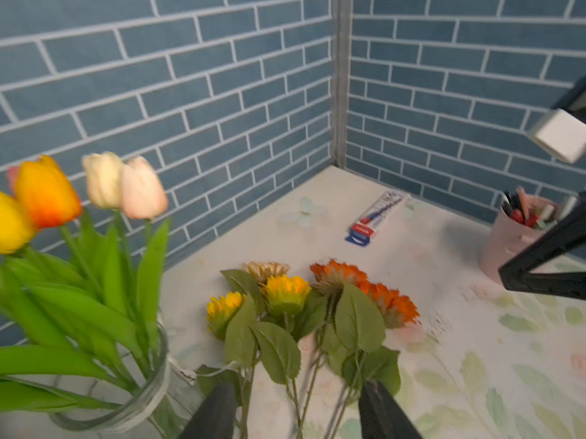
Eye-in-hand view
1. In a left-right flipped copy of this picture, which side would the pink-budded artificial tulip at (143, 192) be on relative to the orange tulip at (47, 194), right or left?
Left
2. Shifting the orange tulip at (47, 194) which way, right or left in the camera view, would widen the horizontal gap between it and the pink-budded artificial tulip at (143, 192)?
Left
